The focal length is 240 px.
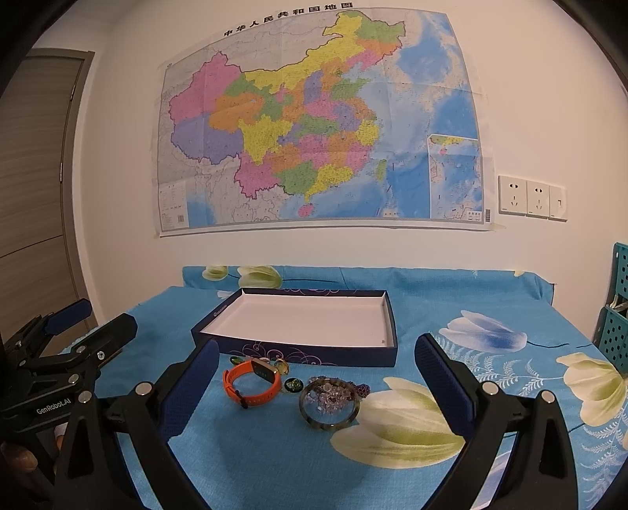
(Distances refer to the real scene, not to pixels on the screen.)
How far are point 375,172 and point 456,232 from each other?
0.731 ft

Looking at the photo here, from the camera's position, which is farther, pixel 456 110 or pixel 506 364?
pixel 456 110

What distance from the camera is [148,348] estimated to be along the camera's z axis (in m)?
0.322

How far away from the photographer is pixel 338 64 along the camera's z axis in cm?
40.8

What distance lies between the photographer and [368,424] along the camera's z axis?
0.199 meters

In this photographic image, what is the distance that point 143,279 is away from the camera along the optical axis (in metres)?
0.751

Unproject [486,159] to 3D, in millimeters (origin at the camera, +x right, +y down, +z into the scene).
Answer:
(385, -252, 397)

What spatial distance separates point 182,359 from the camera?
0.997 feet

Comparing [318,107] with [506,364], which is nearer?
[506,364]

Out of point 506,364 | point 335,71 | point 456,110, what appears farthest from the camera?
point 335,71

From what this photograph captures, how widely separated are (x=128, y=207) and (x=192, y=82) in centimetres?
50.5

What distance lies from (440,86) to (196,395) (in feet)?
2.111

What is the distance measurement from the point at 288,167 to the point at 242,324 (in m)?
0.355

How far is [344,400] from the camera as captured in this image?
22.6 cm

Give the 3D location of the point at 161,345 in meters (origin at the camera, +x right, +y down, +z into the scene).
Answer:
(-0.259, 0.124, 0.332)

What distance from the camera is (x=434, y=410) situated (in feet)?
0.648

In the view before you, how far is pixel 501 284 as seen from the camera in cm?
44.1

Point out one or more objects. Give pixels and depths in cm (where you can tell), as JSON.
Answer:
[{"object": "orange wristband", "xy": [251, 383], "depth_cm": 26.7}, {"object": "translucent bangle", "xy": [330, 400]}, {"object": "shallow dark-blue box", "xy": [314, 349], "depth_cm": 28.8}]
